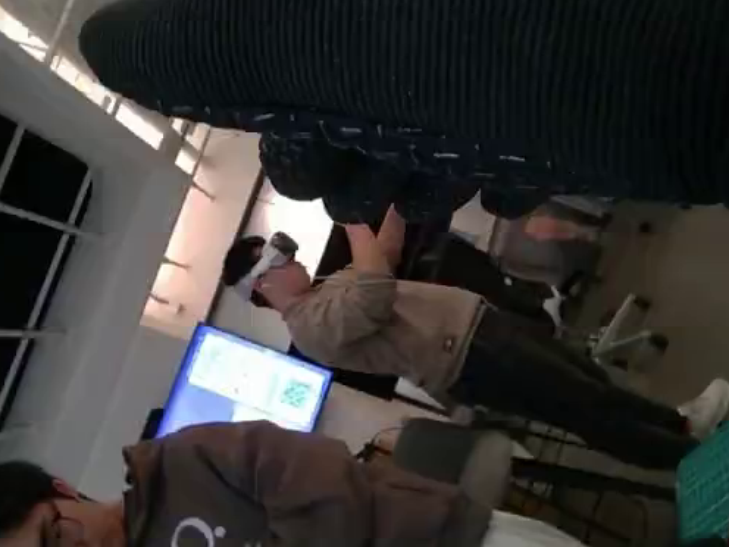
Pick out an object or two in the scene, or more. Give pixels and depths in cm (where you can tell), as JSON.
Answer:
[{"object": "brown sweatshirt", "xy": [255, 543], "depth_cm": 76.9}, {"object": "lit blue screen", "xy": [249, 384]}]

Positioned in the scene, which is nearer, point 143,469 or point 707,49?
point 707,49

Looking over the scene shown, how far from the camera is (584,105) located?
0.067 metres

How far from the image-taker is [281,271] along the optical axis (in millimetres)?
1485

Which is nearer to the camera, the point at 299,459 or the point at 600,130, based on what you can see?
the point at 600,130

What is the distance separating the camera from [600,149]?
69 millimetres

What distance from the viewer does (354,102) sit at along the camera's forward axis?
0.258 feet

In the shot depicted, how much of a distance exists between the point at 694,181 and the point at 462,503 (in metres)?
0.844

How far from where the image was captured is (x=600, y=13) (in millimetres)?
64

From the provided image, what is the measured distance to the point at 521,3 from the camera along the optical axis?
0.067m

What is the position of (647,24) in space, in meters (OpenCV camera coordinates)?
(0.030, -0.026, 0.062)

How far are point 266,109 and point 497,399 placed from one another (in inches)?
54.02

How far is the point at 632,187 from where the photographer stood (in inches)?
2.79

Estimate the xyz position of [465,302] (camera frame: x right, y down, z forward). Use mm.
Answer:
(231, 66, 1363)

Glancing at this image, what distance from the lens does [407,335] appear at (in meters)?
1.328

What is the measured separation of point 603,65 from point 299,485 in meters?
0.772

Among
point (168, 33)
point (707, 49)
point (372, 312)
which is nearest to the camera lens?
point (707, 49)

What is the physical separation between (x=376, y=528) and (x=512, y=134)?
0.788 metres
